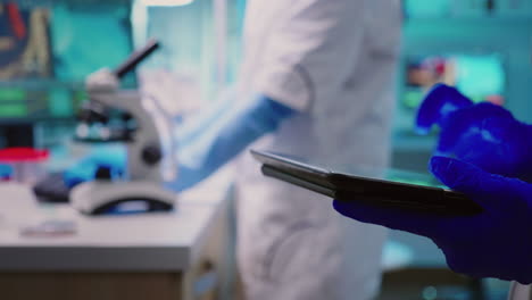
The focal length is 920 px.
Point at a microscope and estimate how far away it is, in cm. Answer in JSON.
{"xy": [136, 138], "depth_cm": 169.9}
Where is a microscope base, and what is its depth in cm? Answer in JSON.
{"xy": [119, 194], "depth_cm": 165.6}
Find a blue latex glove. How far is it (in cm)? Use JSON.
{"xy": [226, 138], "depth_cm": 169.0}
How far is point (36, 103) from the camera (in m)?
2.163
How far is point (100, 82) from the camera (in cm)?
166.1
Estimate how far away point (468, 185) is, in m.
0.979
